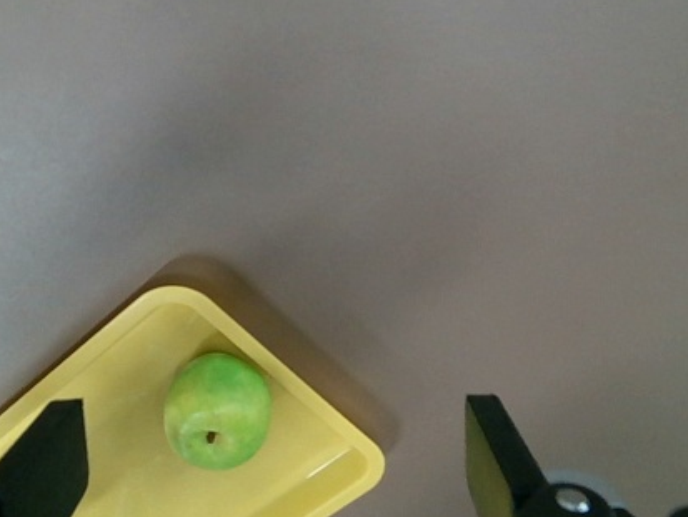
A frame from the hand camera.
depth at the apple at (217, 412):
18.1 inches
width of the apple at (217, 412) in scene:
3.1 inches
